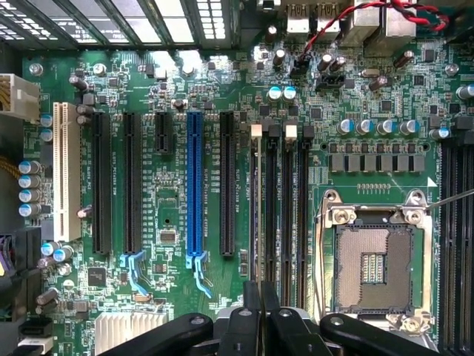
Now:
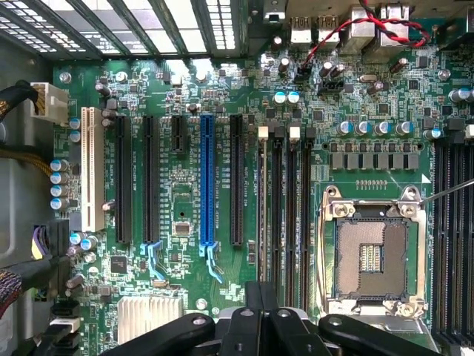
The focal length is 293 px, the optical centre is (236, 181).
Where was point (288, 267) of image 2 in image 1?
[284, 278]
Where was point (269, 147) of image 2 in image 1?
[263, 147]
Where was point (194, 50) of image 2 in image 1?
[180, 41]
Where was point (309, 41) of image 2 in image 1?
[307, 31]
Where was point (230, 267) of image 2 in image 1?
[220, 279]
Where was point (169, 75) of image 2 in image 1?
[153, 67]
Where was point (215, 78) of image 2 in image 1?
[203, 71]
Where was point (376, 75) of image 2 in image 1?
[379, 69]
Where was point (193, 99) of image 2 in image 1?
[179, 94]
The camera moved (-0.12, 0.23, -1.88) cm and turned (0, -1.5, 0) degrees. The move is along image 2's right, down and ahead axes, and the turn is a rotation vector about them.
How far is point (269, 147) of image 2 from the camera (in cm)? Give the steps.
Match in image 1: (263, 147)
Lens distortion: small
Without the rotation = (263, 147) rotated by (0, 1.5, 0) degrees = (271, 147)
Parallax in x = 271 - 269 = 2 px, too small to triangulate
Depth by eye ~ 20.7 cm
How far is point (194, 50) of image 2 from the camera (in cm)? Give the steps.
Match in image 1: (180, 41)
Lens distortion: small
Without the rotation = (180, 41) rotated by (0, 1.5, 0) degrees = (188, 42)
Parallax in y = 42 - 50 = -8 px, too small to triangulate
Depth by eye ~ 20.2 cm
